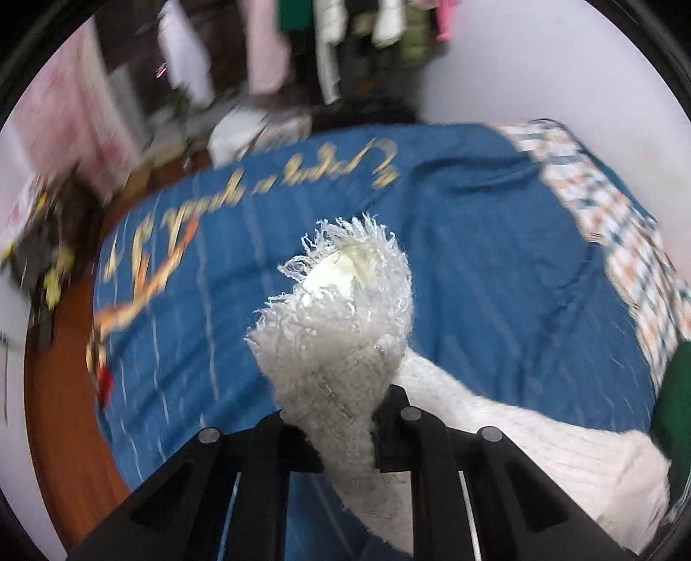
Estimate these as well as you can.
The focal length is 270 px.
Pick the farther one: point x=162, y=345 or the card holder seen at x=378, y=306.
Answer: No card holder in view
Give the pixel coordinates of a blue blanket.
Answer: x=475, y=258
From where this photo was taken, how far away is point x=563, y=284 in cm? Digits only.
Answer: 25.9
